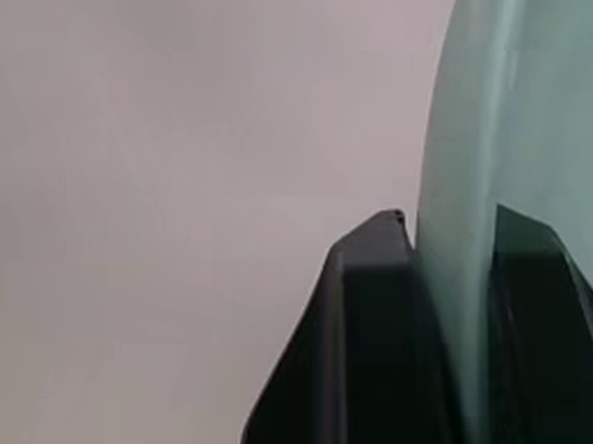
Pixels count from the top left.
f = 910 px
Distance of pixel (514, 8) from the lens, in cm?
Depth: 7.6 cm.
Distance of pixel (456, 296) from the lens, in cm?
Depth: 7.3 cm.
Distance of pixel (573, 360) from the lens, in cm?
Depth: 6.7 cm.
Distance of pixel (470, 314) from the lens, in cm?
Depth: 7.2 cm.
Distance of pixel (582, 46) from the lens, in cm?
Depth: 12.1 cm.
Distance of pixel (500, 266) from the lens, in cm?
Depth: 7.3 cm.
